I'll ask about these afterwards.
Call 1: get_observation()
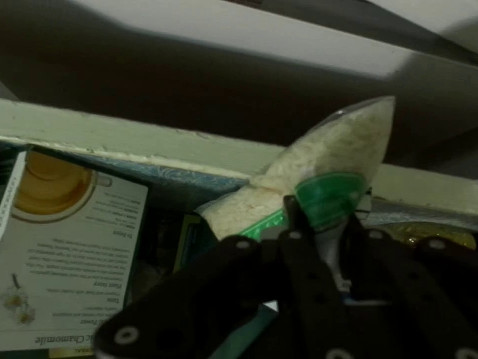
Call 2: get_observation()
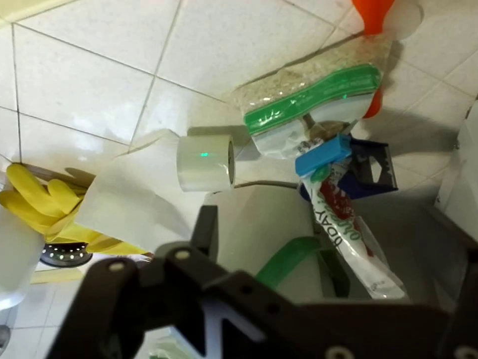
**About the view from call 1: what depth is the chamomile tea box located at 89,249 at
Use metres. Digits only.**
0.218

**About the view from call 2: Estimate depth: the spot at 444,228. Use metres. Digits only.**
0.135

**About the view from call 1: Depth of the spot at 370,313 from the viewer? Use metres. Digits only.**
0.092

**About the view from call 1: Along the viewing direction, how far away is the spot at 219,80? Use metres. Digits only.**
0.296

